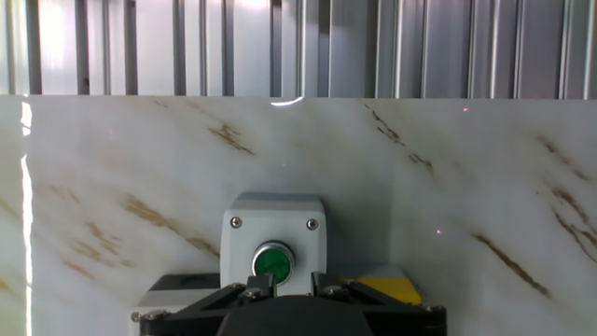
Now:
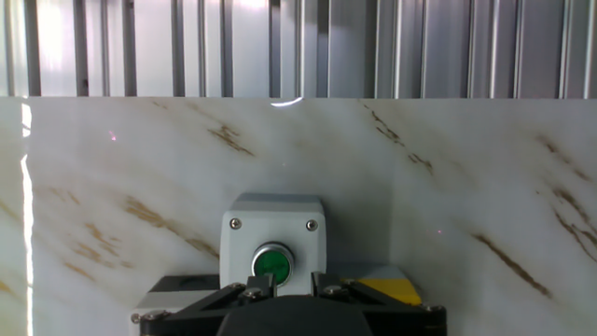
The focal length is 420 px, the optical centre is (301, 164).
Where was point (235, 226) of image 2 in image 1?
moved
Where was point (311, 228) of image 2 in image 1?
moved
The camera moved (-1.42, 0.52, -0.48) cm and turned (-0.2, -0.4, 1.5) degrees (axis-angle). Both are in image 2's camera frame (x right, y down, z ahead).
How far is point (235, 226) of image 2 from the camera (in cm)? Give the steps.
Match in image 1: it moved, so can't triangulate
Depth by eye ≈ 29.2 cm
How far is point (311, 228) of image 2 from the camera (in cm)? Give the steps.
Match in image 1: it moved, so can't triangulate
Depth by eye ≈ 29.3 cm
